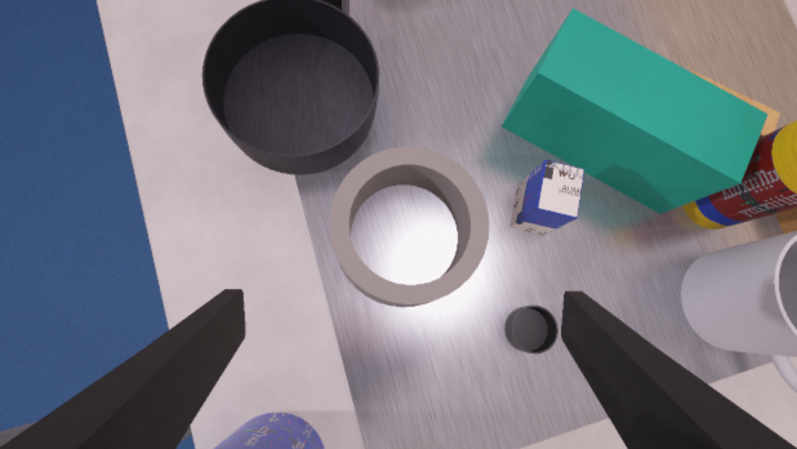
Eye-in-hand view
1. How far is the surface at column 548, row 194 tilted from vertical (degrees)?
approx. 90 degrees
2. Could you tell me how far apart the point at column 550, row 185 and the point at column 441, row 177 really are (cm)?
approx. 6.8 centimeters
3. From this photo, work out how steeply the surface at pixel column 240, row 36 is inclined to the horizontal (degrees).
approx. 88 degrees
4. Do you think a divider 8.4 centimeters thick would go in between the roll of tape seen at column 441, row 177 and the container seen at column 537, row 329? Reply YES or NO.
NO
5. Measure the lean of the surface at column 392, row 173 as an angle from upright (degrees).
approx. 1 degree
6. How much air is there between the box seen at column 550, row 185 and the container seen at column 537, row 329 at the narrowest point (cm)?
approx. 5.3 centimeters
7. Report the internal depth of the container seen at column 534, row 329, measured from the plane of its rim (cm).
approx. 1.6 centimeters
